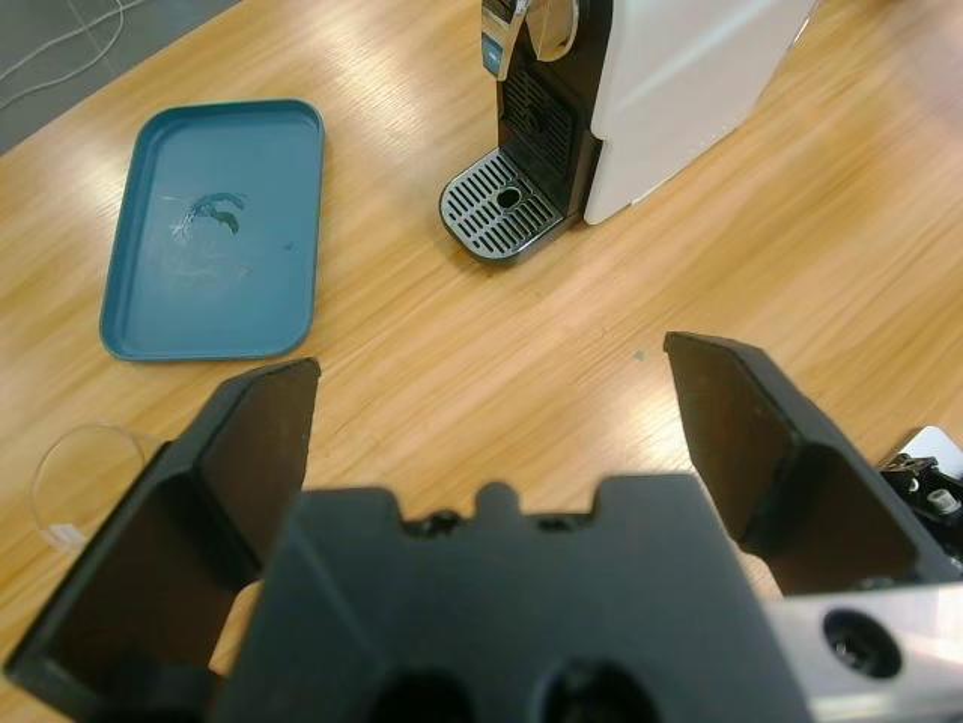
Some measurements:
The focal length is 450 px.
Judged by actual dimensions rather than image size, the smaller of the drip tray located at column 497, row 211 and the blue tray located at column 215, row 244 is the drip tray.
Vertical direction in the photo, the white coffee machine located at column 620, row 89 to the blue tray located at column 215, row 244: down.
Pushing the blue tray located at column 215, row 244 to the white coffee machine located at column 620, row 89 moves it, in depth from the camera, closer
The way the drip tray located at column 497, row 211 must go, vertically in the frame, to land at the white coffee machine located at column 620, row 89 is up.
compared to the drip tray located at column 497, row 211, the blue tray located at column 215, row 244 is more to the left in this shot.
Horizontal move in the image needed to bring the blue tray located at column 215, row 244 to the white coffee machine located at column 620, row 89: right.
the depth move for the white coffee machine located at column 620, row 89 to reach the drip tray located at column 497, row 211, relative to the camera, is farther
